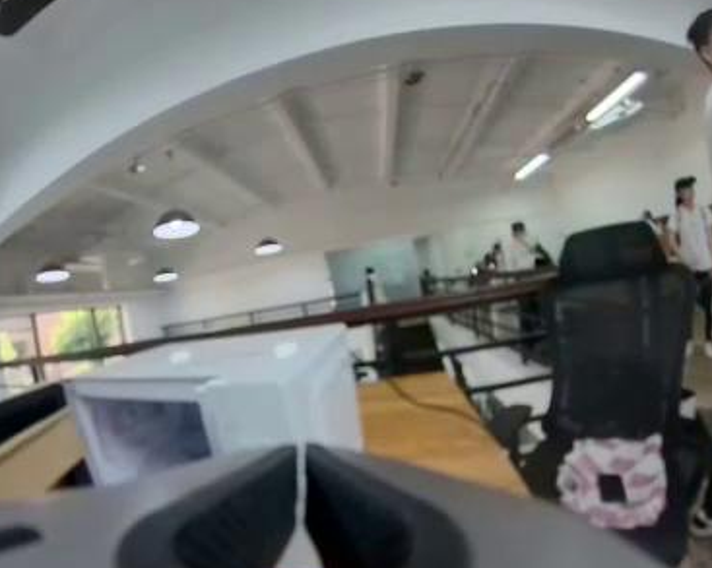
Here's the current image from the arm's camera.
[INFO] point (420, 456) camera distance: 0.5 m
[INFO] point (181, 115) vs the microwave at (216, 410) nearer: the microwave at (216, 410)
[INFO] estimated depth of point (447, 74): 3.3 m
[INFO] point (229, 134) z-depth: 3.7 m
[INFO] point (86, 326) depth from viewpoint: 3.9 m
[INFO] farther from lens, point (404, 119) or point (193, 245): point (193, 245)
